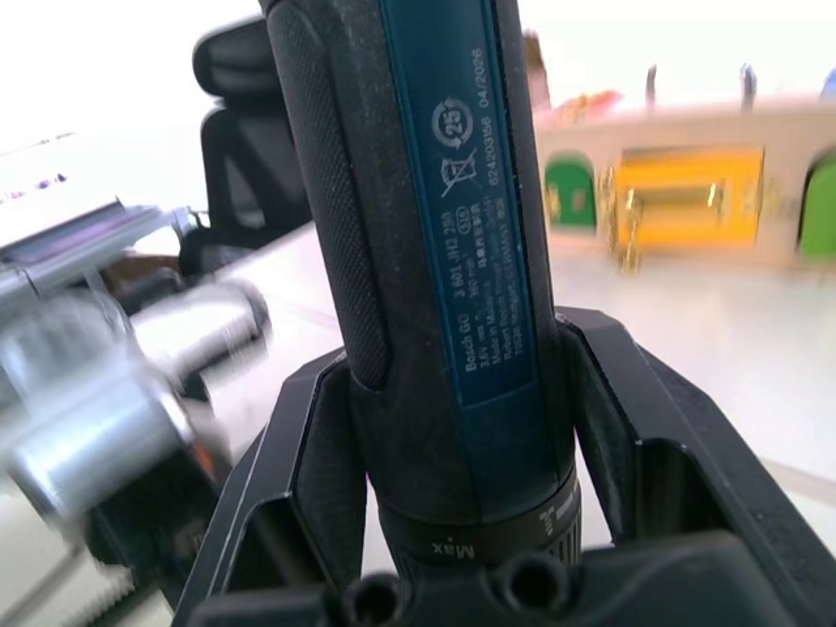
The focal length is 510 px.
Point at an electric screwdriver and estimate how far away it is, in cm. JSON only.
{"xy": [408, 90], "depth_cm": 6.1}
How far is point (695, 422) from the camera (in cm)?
6.1
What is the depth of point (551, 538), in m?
0.084
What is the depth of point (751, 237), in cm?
38.1
